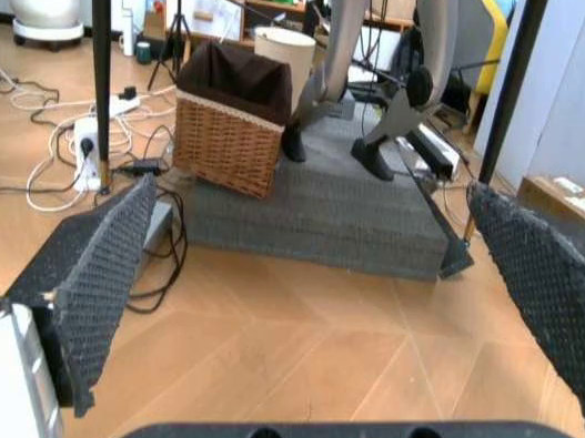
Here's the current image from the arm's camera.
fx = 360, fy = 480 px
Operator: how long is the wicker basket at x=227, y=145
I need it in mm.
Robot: 286
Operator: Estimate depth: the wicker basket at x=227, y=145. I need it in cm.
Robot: 101
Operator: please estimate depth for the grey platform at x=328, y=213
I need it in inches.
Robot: 42
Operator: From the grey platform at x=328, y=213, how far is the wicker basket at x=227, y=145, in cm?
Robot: 33
